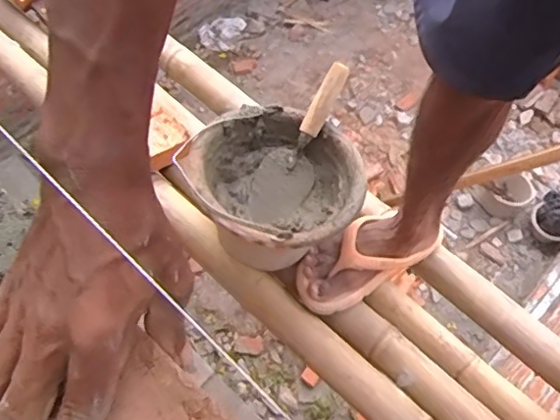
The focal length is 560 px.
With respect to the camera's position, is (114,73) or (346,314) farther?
(346,314)

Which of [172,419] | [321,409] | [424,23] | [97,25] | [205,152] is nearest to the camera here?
[97,25]

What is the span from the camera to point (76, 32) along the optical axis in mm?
266

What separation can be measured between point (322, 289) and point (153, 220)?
0.570m

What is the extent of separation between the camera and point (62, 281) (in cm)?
27.0

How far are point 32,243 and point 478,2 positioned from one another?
1.302 feet

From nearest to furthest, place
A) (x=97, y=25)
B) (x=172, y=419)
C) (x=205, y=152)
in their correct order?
(x=97, y=25)
(x=172, y=419)
(x=205, y=152)

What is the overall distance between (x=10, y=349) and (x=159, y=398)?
0.264ft

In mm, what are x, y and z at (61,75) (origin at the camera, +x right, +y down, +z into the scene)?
(-108, -66, 273)

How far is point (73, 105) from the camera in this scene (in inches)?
10.76

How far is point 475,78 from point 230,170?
1.492ft

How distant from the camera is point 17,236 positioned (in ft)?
1.242

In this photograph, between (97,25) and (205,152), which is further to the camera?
(205,152)

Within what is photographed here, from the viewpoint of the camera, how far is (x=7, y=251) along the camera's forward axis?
1.218ft

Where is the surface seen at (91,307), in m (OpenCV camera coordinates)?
(-0.091, 0.047, 0.269)

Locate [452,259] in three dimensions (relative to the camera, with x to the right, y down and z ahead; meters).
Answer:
(0.278, 0.080, 0.894)

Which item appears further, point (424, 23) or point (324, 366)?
point (324, 366)

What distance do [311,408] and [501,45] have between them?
245.3 cm

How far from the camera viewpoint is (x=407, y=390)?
840 millimetres

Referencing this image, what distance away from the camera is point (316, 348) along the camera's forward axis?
820 mm

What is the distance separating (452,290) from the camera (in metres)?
0.878

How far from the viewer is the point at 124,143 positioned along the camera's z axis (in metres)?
0.278

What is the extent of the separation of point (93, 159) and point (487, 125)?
0.467 metres
